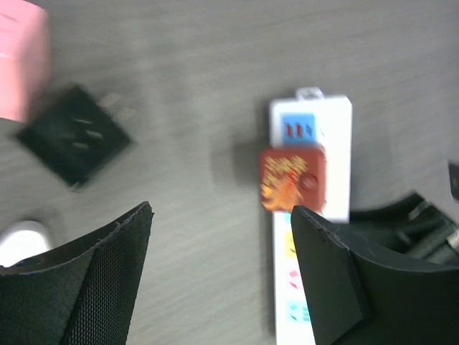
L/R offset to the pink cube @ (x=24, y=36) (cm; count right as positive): -12.8
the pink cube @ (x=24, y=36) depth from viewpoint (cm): 17.9
